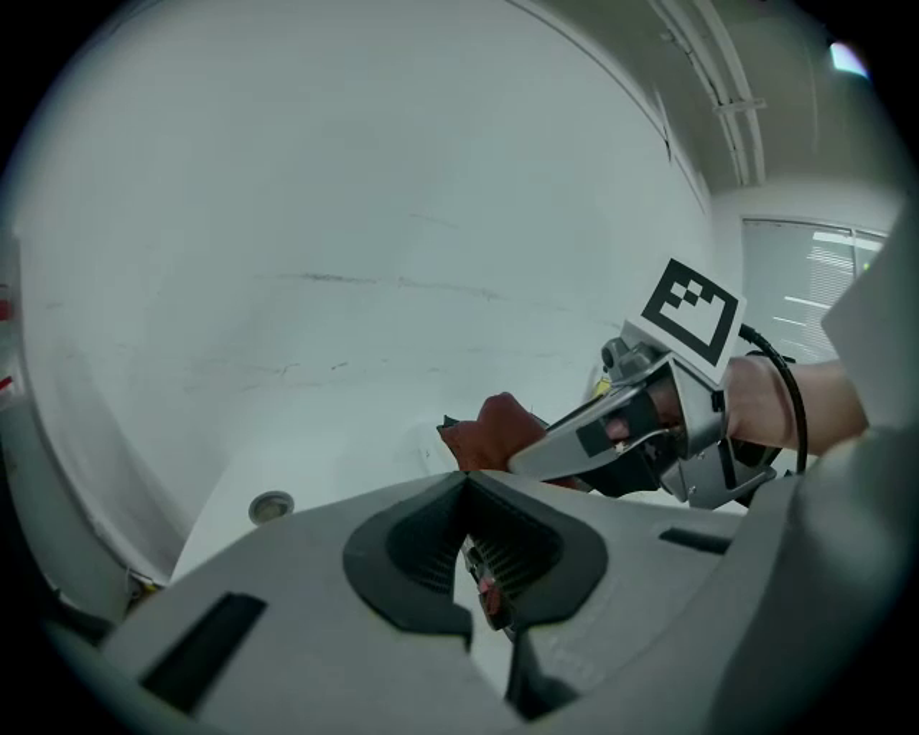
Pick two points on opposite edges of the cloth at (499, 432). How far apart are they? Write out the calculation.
True size ≈ 6.8 cm
Edges: (457, 457), (530, 415)
Apparent size = sqrt((530 - 457)^2 + (457 - 415)^2) = 84 px
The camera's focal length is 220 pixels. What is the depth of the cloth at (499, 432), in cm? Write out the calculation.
Distance from the camera = focal length * true size / apparent size = 220 * 6.8 / 84 = 17.8 cm
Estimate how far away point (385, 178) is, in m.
0.26
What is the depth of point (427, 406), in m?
0.39
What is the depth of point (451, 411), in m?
0.41
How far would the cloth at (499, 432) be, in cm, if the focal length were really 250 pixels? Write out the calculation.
Distance from the camera = focal length * true size / apparent size = 250 * 6.8 / 84 = 20.2 cm
